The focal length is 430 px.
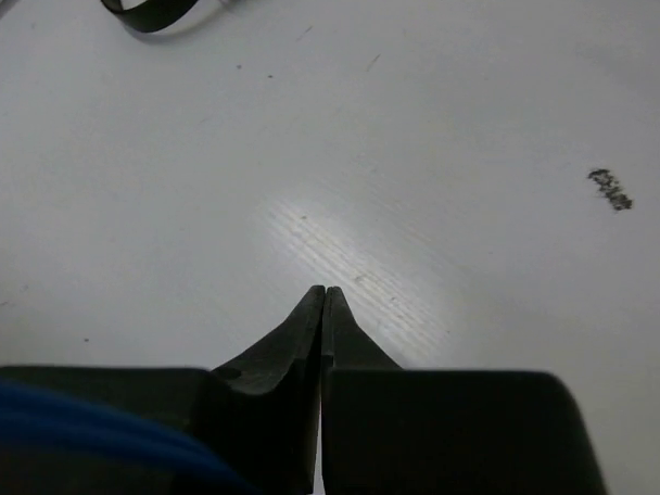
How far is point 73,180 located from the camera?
1.119 feet

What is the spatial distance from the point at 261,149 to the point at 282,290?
10.4 centimetres

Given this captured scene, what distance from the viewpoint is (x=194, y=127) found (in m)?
0.324

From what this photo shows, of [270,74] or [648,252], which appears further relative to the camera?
[270,74]

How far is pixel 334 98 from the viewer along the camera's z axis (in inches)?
11.73

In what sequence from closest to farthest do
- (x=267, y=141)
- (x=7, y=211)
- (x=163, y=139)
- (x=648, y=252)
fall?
(x=648, y=252)
(x=267, y=141)
(x=163, y=139)
(x=7, y=211)

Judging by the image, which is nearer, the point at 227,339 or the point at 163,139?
the point at 227,339

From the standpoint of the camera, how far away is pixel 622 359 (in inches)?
8.15

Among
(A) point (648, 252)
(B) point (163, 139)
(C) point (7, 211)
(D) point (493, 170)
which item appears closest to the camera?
(A) point (648, 252)

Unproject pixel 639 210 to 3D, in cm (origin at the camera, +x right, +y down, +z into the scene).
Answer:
(16.9, -2.0, 22.5)

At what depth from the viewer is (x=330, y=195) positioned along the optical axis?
10.89 inches

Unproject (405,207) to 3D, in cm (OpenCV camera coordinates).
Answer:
(4.6, -2.4, 26.1)

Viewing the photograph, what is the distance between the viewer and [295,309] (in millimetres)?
120

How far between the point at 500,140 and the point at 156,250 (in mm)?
239

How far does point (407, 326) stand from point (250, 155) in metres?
0.161

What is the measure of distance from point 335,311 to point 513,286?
15.1 centimetres

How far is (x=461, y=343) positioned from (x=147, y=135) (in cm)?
27.7

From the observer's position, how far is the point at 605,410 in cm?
20.3

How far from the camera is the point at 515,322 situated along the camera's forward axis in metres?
0.225

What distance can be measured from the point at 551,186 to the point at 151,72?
31.8 cm

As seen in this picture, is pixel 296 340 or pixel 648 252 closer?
pixel 296 340

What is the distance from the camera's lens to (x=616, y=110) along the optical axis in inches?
9.60

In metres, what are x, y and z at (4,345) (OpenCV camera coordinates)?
(-0.234, 0.071, 0.310)
